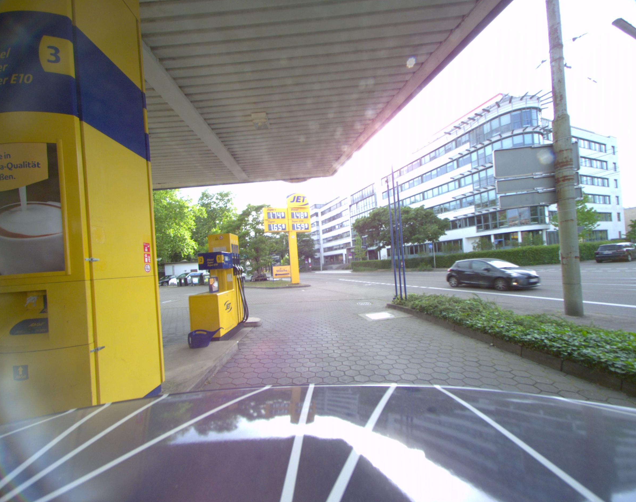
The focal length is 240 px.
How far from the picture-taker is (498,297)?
33.9 feet

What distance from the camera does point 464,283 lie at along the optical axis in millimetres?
12837

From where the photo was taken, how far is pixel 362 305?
10.2 metres

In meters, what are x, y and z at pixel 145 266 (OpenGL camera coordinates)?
(-1.85, -0.17, -2.57)

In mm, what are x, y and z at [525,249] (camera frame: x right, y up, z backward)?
(20524, 92, -24588)

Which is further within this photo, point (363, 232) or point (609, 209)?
point (609, 209)

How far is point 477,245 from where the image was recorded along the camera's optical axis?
121ft

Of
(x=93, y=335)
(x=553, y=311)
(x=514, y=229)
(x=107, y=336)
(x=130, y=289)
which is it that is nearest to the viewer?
(x=93, y=335)

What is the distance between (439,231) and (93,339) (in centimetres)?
3145

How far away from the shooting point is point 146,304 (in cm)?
257

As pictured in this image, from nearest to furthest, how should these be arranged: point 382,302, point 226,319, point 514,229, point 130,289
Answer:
point 130,289 → point 226,319 → point 382,302 → point 514,229

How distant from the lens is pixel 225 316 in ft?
16.3

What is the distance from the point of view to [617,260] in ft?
70.4

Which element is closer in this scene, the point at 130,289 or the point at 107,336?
the point at 107,336

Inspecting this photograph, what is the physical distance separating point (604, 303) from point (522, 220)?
29.9 meters

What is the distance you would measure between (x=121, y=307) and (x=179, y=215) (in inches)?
1631

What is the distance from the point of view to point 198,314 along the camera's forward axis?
177 inches

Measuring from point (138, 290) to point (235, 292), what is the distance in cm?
331

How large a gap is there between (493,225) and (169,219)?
4875cm

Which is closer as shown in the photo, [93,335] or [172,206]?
[93,335]

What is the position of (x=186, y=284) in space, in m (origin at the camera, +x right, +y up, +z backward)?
(-14.83, -3.82, -26.86)

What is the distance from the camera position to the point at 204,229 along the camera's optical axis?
66.3 meters

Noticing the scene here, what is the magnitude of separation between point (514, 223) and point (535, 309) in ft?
111
